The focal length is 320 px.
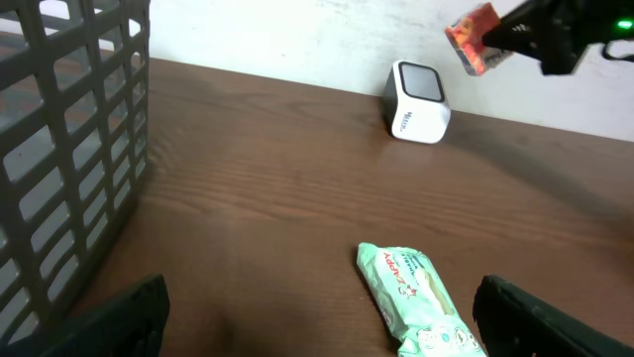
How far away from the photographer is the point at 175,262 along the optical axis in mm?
257

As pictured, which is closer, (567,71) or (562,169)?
(567,71)

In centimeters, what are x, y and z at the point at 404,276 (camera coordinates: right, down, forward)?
(7.0, 7.9, 26.3)

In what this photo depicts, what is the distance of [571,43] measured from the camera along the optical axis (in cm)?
30.8

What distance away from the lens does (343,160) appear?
0.424 m

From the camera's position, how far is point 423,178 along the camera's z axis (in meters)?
0.437

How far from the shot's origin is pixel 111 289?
0.751 ft

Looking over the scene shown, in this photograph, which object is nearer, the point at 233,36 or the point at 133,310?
the point at 133,310

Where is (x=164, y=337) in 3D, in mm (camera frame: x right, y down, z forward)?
(-103, 106, 214)

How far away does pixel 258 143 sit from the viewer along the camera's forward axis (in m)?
0.409

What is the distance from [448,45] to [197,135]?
1.481 ft

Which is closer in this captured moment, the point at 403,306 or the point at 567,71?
the point at 403,306

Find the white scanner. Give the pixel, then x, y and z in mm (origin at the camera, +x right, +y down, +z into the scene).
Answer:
(416, 102), at (143, -112, 469)

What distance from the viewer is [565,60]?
31.5 centimetres

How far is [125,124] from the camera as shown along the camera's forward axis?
0.709 feet

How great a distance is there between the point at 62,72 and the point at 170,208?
166 millimetres

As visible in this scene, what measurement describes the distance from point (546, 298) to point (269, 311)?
0.278m

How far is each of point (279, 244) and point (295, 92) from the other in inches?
12.72
